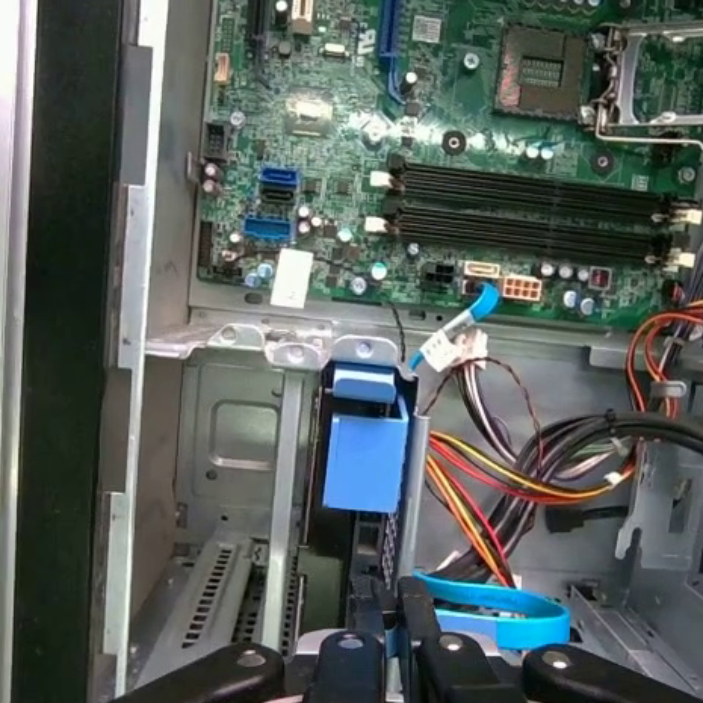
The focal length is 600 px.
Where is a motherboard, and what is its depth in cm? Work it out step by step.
Position in the image: (407, 142)
Opposite edges: (204, 129), (697, 166)
Span in pixels = √((697 − 204)² + (166 − 129)²) = 494 px
Actual span ≈ 24.2 cm
Depth = focal length × actual span ÷ span in pixels = 600 × 24.2 ÷ 494 = 29.4 cm
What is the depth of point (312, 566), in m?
0.171
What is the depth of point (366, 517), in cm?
17.0
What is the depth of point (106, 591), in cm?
15.3
